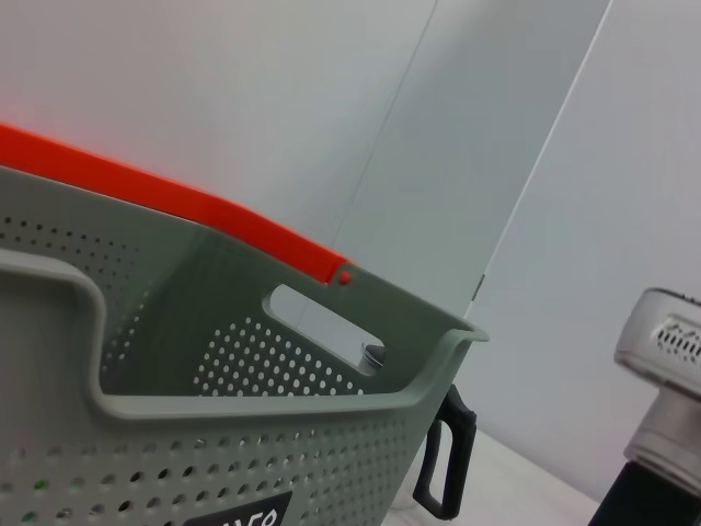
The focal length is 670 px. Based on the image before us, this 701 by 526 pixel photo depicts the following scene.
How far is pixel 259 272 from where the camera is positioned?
49.9 centimetres

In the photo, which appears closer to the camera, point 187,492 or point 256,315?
point 187,492

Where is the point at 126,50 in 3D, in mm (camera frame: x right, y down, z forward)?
(-141, -141, 437)

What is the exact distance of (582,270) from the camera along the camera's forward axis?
0.908 meters

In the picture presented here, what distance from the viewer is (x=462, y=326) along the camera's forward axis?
1.303ft

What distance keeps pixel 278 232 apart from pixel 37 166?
168 mm

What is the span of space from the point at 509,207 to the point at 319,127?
446mm

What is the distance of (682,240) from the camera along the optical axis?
33.08 inches

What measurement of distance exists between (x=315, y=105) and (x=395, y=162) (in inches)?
5.73

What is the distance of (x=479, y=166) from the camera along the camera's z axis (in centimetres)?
83.6

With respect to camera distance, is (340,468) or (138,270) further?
(138,270)

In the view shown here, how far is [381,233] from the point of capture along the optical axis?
735 mm

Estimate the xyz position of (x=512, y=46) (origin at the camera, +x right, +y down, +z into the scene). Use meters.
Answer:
(0.195, -0.256, 0.778)

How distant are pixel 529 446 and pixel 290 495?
72.1 cm

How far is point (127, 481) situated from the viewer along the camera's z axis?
0.204 meters

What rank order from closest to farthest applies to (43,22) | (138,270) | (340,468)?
1. (340,468)
2. (43,22)
3. (138,270)

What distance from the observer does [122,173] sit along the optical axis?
44.8cm

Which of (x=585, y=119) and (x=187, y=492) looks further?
(x=585, y=119)

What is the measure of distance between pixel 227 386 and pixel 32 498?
1.031ft

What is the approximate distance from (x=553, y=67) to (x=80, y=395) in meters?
0.836

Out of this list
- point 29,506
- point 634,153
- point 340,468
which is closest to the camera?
point 29,506

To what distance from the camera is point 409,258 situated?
0.801 metres

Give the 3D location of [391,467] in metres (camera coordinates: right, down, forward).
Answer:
(0.026, 0.106, 0.356)
